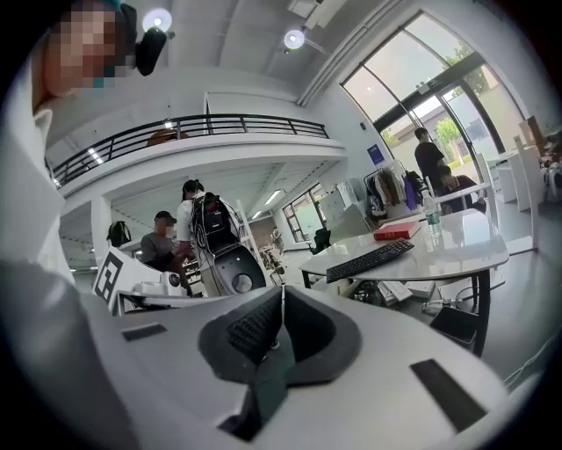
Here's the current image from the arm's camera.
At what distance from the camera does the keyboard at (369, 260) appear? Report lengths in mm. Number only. 552
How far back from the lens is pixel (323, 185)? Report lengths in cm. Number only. 424.8
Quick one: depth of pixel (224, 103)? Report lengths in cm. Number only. 235.3
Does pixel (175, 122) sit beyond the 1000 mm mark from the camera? yes
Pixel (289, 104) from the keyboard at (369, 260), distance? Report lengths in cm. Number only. 468.9
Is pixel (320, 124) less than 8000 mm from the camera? yes
